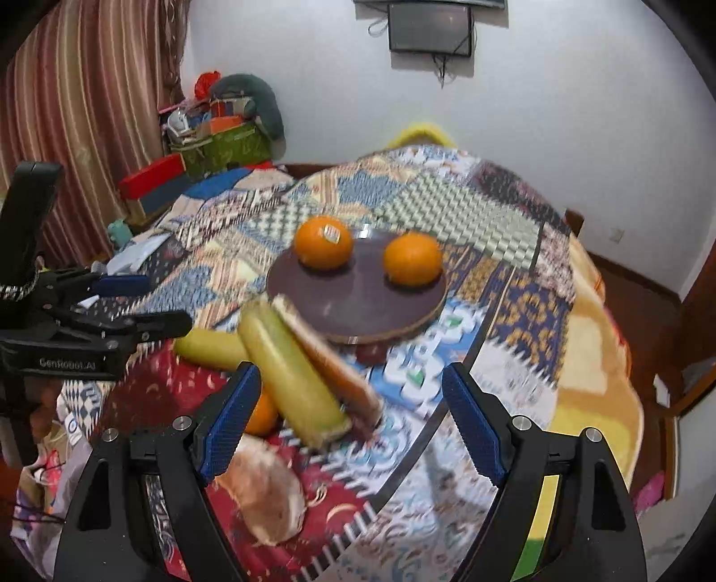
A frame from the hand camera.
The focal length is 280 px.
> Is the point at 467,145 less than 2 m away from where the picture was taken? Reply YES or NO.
YES
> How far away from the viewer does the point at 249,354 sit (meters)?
0.181 m or so.
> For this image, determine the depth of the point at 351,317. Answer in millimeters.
264 mm, roughly.
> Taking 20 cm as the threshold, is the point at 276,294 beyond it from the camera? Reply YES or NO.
YES
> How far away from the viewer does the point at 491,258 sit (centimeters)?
Somewhere near 33.6 cm.
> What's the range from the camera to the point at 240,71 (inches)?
That's 49.4 in.
